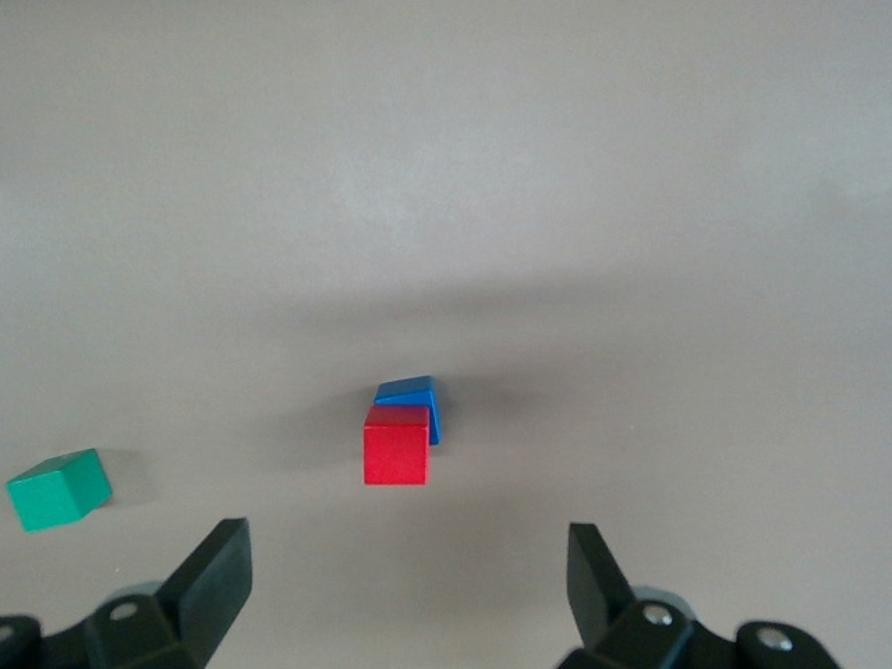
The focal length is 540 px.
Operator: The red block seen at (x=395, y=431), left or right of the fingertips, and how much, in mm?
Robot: 28 mm left
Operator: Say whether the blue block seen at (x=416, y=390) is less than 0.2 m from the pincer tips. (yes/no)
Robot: no
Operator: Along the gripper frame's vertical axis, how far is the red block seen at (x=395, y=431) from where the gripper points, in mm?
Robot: 39 mm down
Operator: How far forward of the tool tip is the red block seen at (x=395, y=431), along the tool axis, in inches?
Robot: roughly 9.4 in
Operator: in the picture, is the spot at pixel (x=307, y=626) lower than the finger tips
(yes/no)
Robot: yes
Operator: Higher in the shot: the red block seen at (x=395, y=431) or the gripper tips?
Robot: the red block seen at (x=395, y=431)
